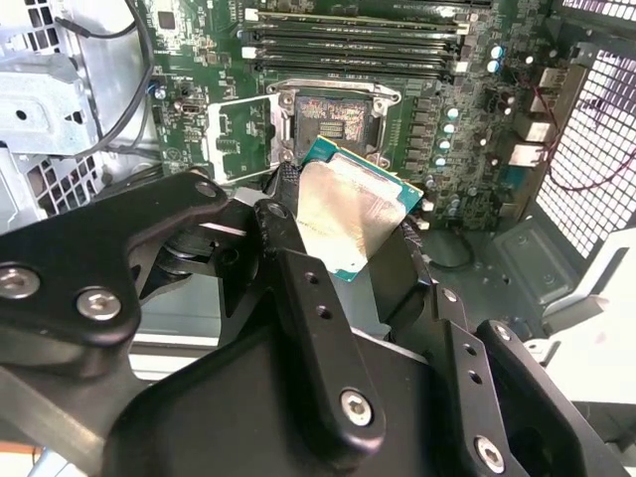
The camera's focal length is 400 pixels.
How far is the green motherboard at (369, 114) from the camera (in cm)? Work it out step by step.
Actual span ≈ 28.4 cm
Endpoints: (153, 114), (516, 114)
Span in the image = 516 - 153 = 363 px
Distance from the camera = focal length * actual span / span in the image = 400 * 28.4 / 363 = 31.3 cm
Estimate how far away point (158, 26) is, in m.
0.276
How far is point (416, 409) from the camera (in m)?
0.076
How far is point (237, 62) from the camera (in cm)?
28.9
